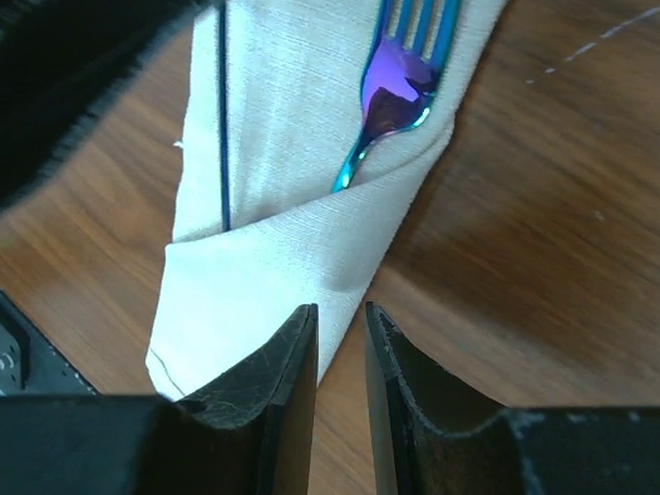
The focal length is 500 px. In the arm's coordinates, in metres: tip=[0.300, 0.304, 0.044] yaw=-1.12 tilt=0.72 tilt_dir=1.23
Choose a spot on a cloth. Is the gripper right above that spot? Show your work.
Cloth: at (304, 244)
Spot straight below the gripper: (388, 276)
Offset right in the image ~ -0.023 m
Offset up in the image ~ 0.014 m
Image right, in the arm's axes = (cos(yaw), sin(yaw)) = (cos(-1.12), sin(-1.12)) = (0.436, -0.900)
Image up, in the arm's axes = (-sin(yaw), cos(yaw)) = (0.900, 0.436)
Move = offset right * image right + offset up * image up = -0.023 * (0.436, -0.900) + 0.014 * (0.900, 0.436) = (0.003, 0.027) m
New position = tip + move = (0.300, 0.304) + (0.003, 0.027) = (0.303, 0.331) m
Length of the move = sqrt(0.003**2 + 0.027**2) = 0.027 m
Lined up (within 0.02 m)? 0.027 >= 0.02, so no
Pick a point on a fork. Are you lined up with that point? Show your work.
Fork: at (399, 78)
Spot straight below the gripper: (388, 276)
Offset right in the image ~ 0.007 m
Offset up in the image ~ 0.067 m
Image right, in the arm's axes = (cos(yaw), sin(yaw)) = (cos(-1.12), sin(-1.12)) = (0.436, -0.900)
Image up, in the arm's axes = (-sin(yaw), cos(yaw)) = (0.900, 0.436)
Move = offset right * image right + offset up * image up = 0.007 * (0.436, -0.900) + 0.067 * (0.900, 0.436) = (0.063, 0.023) m
New position = tip + move = (0.300, 0.304) + (0.063, 0.023) = (0.363, 0.327) m
Length of the move = sqrt(0.063**2 + 0.023**2) = 0.067 m
Lined up (within 0.02 m)? 0.067 >= 0.02, so no
